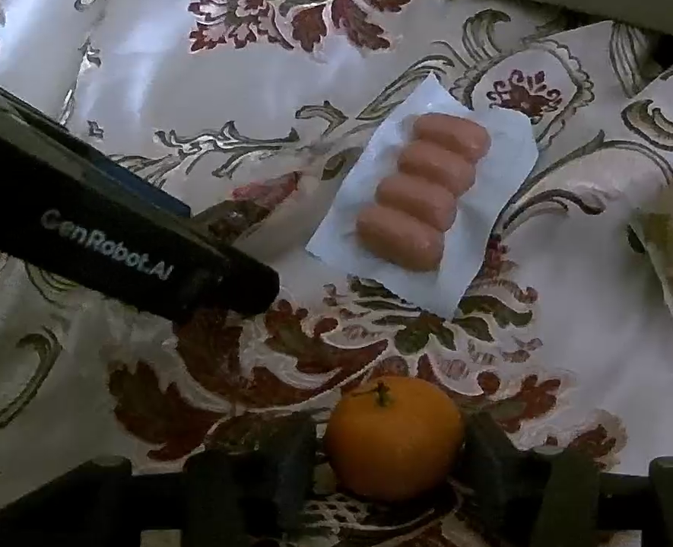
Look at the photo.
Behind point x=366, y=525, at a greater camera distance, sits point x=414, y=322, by 6.0 centimeters.
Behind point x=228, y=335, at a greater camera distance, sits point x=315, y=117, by 9.2 centimeters.
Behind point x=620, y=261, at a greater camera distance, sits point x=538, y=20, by 9.1 centimeters.
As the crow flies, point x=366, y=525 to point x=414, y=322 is 7.7 centimeters.
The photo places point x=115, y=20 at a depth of 28.8 centimeters.
